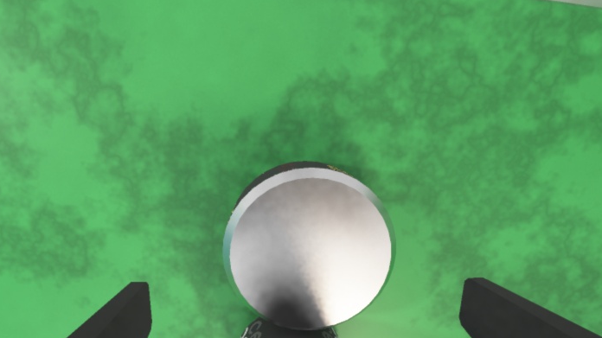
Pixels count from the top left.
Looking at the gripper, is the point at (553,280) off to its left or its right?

right

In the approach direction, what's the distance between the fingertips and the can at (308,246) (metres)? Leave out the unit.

0.048

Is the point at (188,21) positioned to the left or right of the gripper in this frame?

left

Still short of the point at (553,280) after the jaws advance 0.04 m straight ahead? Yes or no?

yes

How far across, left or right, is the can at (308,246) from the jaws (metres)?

right by 0.008

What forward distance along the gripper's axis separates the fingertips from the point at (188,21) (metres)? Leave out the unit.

0.087

